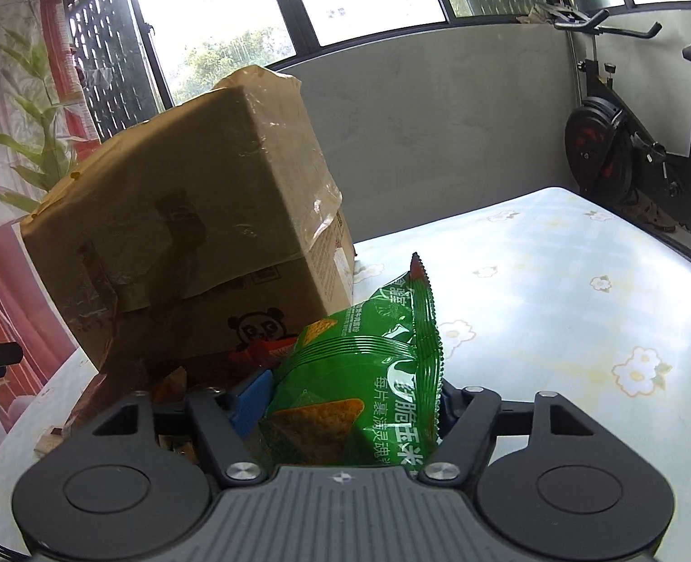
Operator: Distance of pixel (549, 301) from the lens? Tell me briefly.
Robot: In camera coordinates, pixel (549, 301) has a depth of 23.7 centimetres.
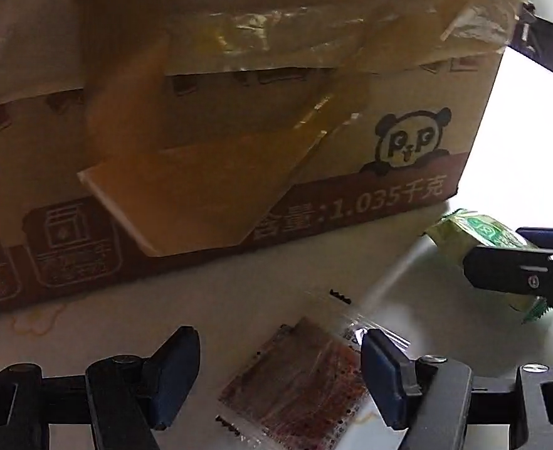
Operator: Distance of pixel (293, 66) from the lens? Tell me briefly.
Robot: In camera coordinates, pixel (293, 66) has a depth of 15.1 centimetres.
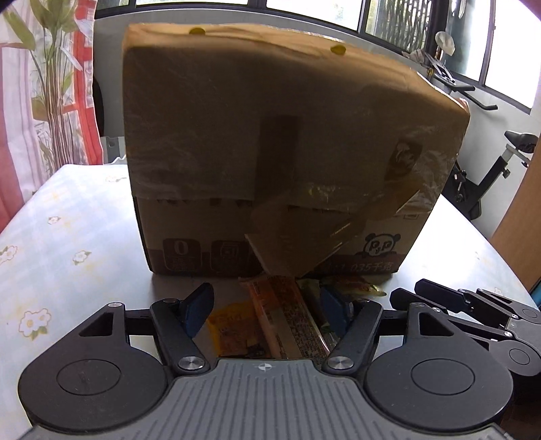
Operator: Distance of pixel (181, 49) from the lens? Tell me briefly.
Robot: In camera coordinates, pixel (181, 49) has a depth of 12.0 centimetres.
